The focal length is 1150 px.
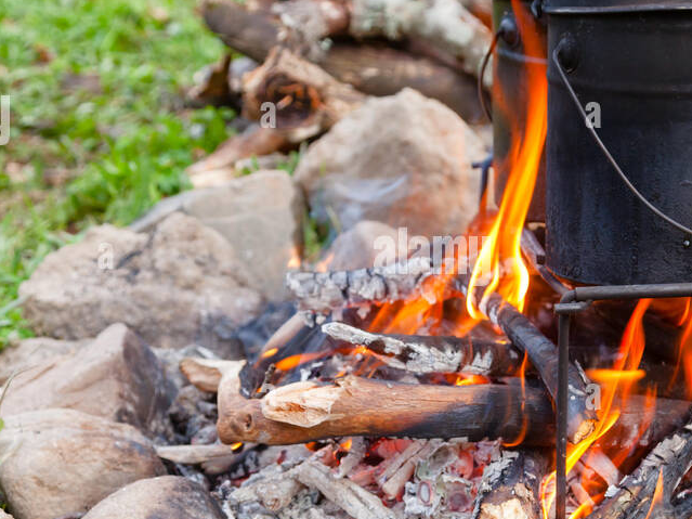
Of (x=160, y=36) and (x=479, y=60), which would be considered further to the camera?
(x=160, y=36)

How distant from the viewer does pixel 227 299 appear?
4359 mm

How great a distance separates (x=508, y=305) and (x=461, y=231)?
142cm

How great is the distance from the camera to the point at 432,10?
5.48 m

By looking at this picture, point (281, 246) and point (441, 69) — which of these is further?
point (441, 69)

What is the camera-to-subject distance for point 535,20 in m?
2.93

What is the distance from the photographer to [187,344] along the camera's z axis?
4.25m

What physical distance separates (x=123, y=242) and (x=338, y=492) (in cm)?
174

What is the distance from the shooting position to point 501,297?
3.32m

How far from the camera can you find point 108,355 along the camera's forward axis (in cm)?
371

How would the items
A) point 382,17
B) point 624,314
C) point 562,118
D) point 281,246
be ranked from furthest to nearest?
point 382,17 > point 281,246 > point 624,314 > point 562,118

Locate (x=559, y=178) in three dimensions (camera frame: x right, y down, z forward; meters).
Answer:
(0.52, -0.20, 2.75)

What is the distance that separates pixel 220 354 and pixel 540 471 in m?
1.57

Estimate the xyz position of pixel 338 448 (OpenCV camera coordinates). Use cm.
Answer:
(-2, 54, 331)

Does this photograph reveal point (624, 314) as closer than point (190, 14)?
Yes

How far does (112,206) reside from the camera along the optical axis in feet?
17.3

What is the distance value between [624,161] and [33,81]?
451cm

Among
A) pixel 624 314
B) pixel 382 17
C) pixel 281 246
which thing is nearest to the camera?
pixel 624 314

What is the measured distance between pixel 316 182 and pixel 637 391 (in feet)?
7.30

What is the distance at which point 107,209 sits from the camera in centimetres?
528

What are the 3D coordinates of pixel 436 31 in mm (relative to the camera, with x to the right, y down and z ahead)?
(435, -1078, 5478)

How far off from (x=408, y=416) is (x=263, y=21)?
10.3 ft

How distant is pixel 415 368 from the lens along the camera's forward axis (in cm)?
315
